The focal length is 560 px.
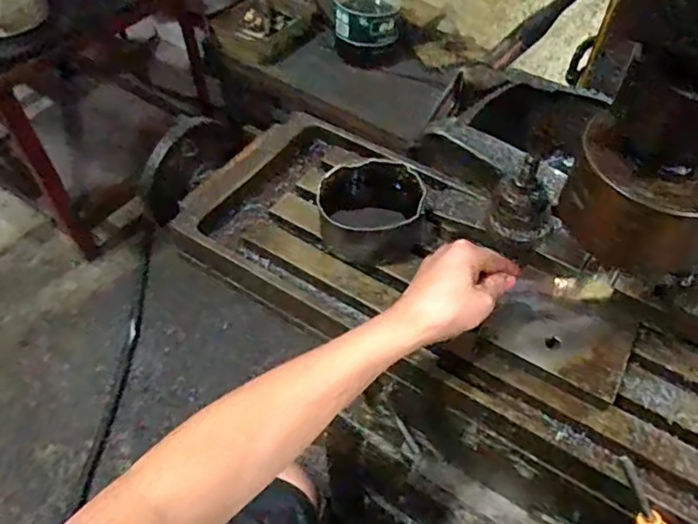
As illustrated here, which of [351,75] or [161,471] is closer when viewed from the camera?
[161,471]

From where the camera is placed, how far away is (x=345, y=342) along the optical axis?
400mm

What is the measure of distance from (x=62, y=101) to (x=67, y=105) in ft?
0.098

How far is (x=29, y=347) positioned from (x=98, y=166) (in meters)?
0.550

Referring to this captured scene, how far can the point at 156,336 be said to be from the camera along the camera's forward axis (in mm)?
1503

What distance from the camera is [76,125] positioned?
2.265 m

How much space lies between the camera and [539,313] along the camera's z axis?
0.510m

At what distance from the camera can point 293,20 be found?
1583 mm

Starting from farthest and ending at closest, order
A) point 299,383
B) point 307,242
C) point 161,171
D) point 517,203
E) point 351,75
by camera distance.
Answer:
point 351,75 → point 161,171 → point 307,242 → point 517,203 → point 299,383

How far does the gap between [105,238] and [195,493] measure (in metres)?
1.486

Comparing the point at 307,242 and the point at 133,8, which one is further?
the point at 133,8

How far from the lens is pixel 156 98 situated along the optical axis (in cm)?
243.9

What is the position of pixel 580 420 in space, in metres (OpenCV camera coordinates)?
(0.202, 0.138, 0.480)

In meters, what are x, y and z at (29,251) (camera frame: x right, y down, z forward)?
(-0.917, -0.032, 1.672)

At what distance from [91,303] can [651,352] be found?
1539 millimetres

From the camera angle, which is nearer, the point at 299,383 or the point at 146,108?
the point at 299,383

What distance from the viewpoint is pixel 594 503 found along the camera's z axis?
512 millimetres

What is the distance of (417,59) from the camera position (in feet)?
5.129

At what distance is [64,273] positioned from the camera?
1637 millimetres

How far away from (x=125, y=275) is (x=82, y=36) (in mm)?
659

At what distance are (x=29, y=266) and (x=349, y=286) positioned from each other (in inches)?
55.26

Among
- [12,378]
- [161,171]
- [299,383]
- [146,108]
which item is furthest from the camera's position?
[146,108]

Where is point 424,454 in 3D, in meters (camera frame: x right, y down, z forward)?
(0.084, 0.212, 0.620)
